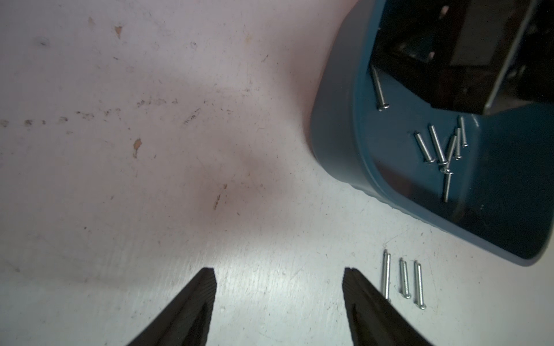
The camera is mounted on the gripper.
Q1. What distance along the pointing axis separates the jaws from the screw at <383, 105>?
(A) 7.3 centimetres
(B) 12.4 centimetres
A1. B

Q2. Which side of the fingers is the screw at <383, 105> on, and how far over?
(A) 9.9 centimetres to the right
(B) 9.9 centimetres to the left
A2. A

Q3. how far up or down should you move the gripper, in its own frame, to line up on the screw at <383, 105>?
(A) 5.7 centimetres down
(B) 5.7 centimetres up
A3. B

